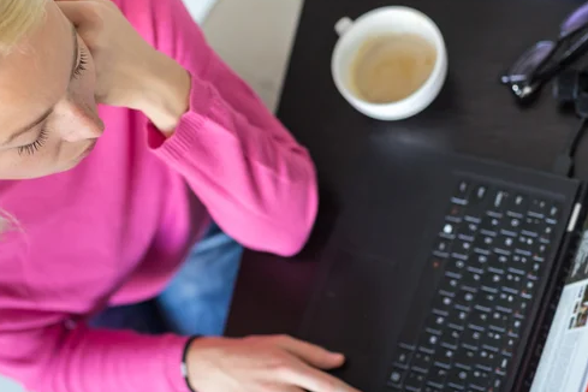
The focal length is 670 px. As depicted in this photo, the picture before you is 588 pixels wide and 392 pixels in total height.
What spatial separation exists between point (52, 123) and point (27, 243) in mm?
269

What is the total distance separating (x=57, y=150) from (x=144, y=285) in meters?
0.40

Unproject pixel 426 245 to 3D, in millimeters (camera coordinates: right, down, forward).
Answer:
(132, 50, 675)

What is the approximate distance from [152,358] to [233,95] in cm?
32

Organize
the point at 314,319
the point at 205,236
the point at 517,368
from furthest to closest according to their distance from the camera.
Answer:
the point at 205,236
the point at 314,319
the point at 517,368

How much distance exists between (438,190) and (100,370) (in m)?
0.44

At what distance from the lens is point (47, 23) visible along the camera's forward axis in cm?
47

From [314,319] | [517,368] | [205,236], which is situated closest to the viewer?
[517,368]

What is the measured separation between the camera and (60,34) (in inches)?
19.1

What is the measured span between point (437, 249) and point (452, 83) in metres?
0.18

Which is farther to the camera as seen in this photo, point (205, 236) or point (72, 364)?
point (205, 236)

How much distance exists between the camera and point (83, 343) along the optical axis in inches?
31.6

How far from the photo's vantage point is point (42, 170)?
1.86 feet

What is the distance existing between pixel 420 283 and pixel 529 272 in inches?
4.1

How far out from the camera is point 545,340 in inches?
23.5

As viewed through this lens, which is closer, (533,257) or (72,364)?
(533,257)

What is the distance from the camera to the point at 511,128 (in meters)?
0.69

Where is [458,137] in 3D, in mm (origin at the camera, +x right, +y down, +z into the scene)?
(172, -61, 706)

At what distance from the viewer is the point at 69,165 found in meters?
0.59

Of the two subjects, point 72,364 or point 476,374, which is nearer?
point 476,374

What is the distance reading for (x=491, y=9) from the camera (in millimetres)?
728

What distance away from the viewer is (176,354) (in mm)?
772

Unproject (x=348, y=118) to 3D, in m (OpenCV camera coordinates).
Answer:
(0.06, -0.09, 0.75)
